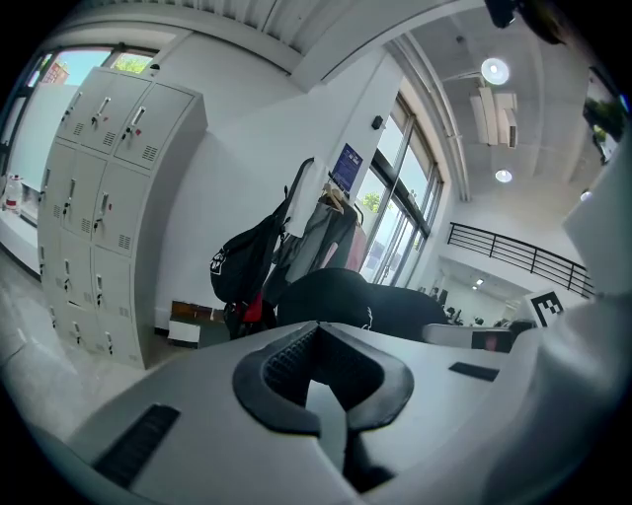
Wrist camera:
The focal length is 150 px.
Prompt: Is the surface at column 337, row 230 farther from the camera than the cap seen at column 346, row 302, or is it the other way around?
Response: surface at column 337, row 230

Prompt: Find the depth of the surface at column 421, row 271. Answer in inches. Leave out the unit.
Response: 143.1

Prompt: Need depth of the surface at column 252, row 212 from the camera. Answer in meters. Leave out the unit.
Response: 1.130

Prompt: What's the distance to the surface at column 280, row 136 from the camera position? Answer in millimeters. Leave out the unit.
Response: 1045

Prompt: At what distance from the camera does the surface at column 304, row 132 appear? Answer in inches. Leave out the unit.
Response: 44.3

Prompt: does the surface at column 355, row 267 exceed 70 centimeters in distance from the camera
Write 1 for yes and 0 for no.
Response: 1

